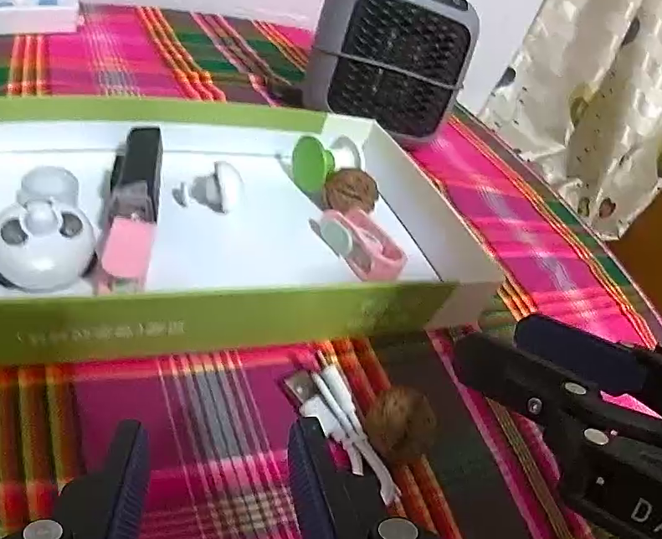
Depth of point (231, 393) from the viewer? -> approximately 7.3 in
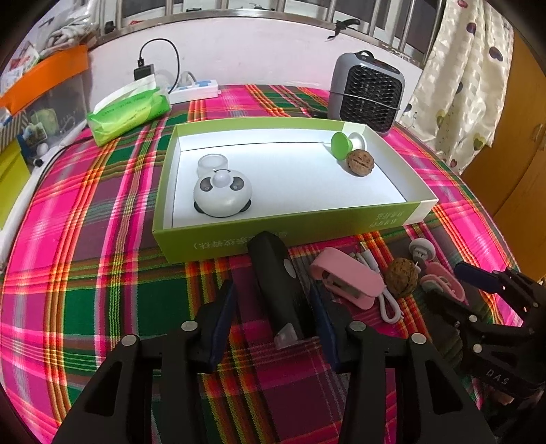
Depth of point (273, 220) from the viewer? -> approximately 4.7 in
